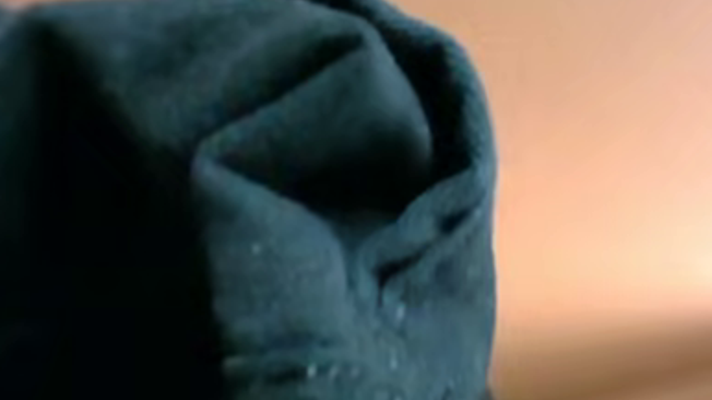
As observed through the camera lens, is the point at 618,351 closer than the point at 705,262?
No

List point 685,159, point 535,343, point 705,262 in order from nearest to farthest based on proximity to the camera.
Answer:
point 685,159, point 705,262, point 535,343

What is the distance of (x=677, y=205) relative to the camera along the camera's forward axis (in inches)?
23.90

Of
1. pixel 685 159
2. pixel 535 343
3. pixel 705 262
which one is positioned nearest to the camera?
pixel 685 159

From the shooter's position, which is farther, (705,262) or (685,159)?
(705,262)

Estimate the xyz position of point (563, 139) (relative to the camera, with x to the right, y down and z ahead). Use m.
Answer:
(0.195, -0.057, 0.540)

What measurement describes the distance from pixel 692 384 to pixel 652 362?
0.360 feet

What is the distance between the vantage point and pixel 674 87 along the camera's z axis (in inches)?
19.25

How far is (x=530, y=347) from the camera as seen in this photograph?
2.779ft

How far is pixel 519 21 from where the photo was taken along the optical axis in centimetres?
44.6

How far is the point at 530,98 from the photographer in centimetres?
50.5

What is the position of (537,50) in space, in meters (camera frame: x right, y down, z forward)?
(0.147, -0.121, 0.467)

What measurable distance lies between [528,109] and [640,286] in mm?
353

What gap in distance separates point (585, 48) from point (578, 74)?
26mm

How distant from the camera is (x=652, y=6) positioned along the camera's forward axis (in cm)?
43.2

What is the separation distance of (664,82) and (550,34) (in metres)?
0.121

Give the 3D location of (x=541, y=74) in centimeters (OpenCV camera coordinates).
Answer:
(15.6, -10.5, 48.4)

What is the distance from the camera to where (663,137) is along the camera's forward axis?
0.534 meters

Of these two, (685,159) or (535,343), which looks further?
(535,343)

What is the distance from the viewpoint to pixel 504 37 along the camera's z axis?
18.05 inches

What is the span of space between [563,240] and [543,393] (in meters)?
0.421

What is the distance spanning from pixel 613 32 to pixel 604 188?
7.58 inches

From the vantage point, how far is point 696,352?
860 millimetres
